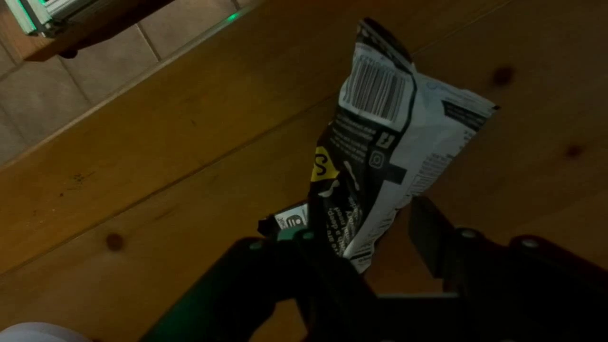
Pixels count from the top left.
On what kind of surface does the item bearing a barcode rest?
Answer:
The item bearing a barcode rests on a brown wooden surface.
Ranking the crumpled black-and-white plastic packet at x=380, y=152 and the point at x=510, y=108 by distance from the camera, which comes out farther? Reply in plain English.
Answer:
The point at x=510, y=108.
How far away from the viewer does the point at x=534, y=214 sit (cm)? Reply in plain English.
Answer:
Estimated at 26.5 cm.
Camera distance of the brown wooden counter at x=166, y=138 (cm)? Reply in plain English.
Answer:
Depth: 28.2 cm.
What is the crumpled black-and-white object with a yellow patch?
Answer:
It is a crumpled plastic packet.
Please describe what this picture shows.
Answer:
The picture shows a dimly lit wooden surface with a crumpled black-and-white packet on it, dark gripper fingers in the foreground, and a tiled area at the upper left.
